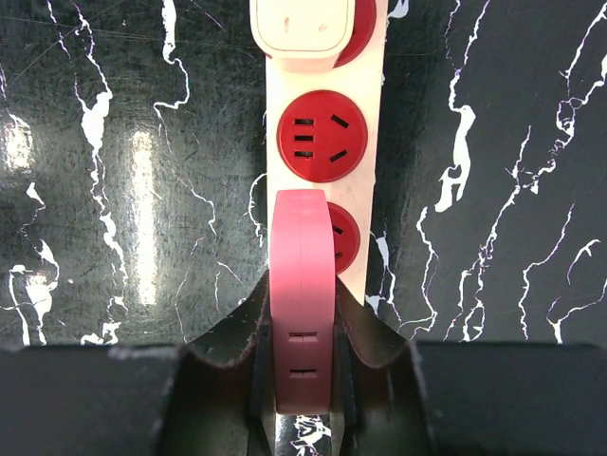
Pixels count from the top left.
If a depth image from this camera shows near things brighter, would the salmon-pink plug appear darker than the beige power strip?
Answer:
No
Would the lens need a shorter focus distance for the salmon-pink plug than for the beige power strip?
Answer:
Yes
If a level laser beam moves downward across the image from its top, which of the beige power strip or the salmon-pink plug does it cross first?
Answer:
The beige power strip
